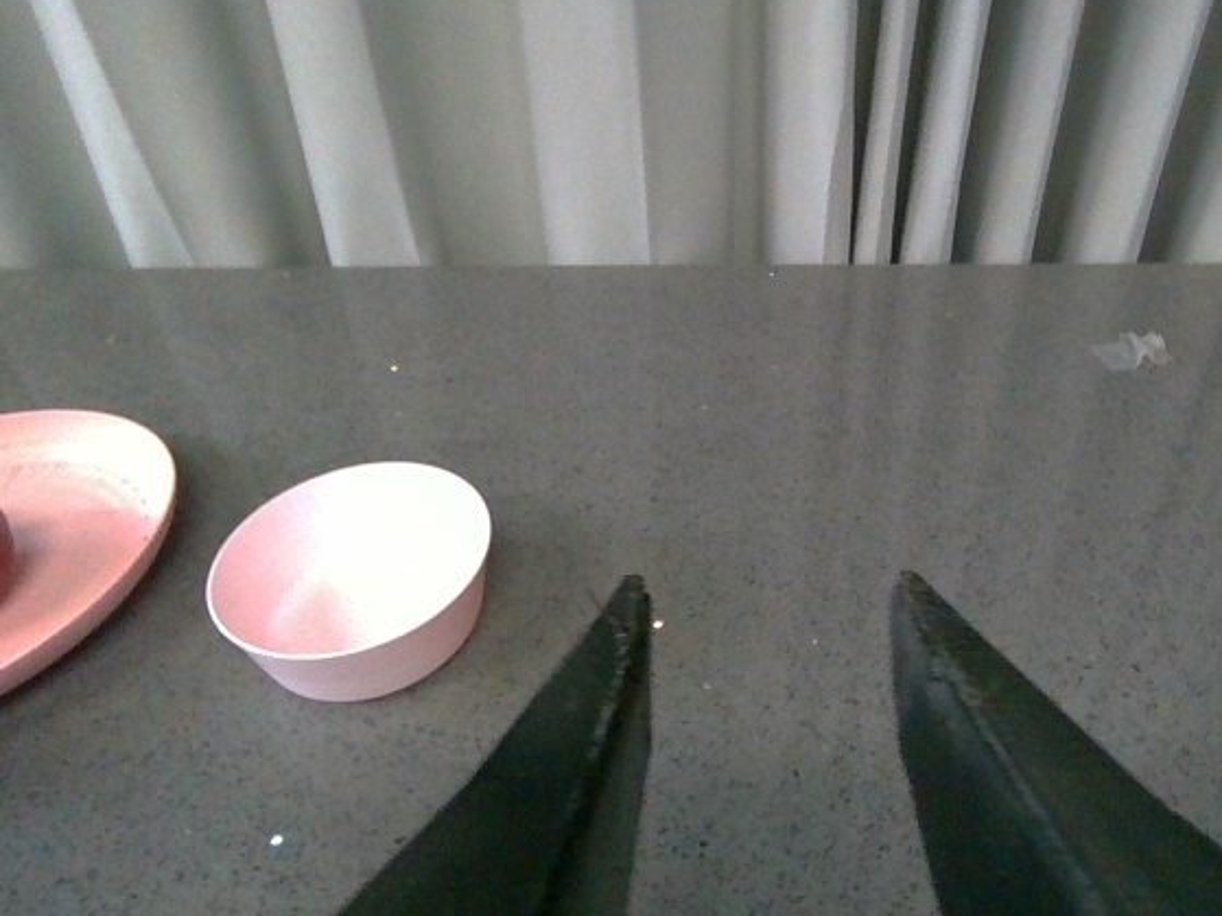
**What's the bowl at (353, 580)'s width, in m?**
Probably around 0.118 metres.

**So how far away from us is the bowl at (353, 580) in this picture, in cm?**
Estimated at 41.7 centimetres.

